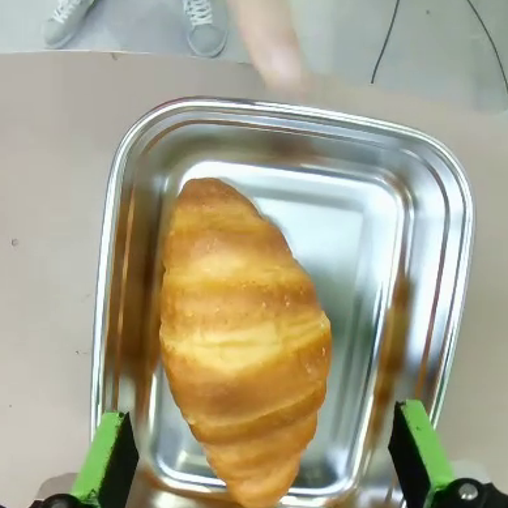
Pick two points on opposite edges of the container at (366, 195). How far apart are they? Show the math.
Actual size ≈ 12.7 cm
Edges: (96, 322), (449, 364)
Apparent size = √((449 − 96)² + (364 − 322)²) = 355 px
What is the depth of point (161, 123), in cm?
15.3
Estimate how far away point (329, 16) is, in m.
1.009
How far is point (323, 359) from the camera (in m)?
0.165
